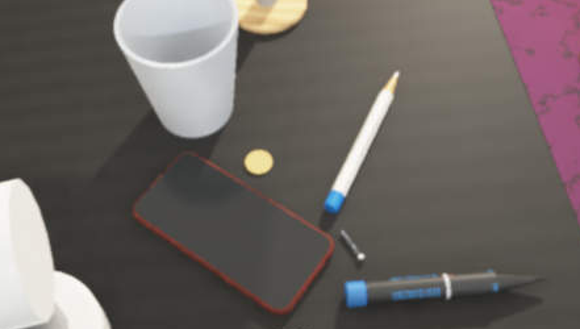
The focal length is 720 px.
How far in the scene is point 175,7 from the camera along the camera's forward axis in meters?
0.537

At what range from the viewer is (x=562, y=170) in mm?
1620

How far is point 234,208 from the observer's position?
523mm

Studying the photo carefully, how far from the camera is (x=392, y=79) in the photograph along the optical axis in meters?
0.583

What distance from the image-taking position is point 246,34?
624mm

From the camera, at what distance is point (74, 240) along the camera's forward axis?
52.1 cm

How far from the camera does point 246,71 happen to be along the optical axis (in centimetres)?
60.2

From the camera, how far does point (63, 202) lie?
538 millimetres

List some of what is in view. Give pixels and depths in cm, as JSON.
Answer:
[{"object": "phone", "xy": [234, 232], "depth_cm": 51.3}, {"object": "cup", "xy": [182, 36], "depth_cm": 55.9}, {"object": "marker", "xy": [433, 287], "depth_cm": 48.1}]
